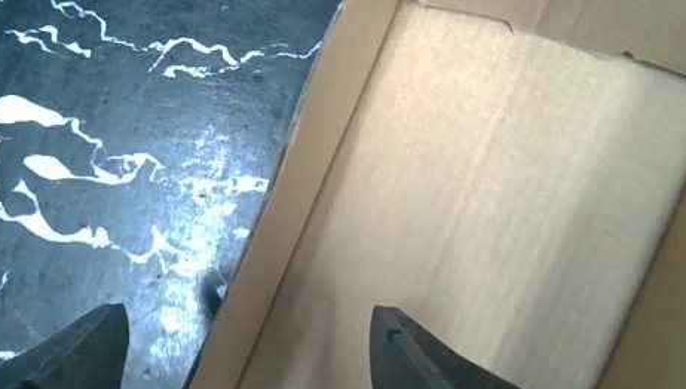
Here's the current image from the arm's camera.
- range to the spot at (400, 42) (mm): 184
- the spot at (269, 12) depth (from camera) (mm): 191
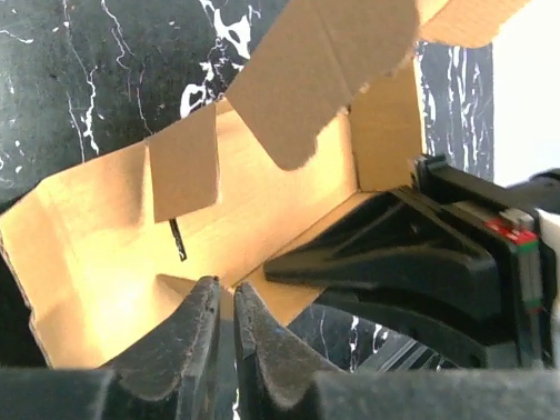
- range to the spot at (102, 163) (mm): 192
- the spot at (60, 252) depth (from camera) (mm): 177
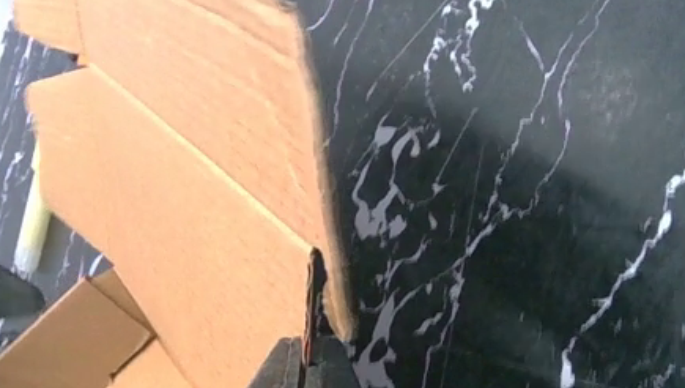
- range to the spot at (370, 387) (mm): 222
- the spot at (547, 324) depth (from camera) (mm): 179
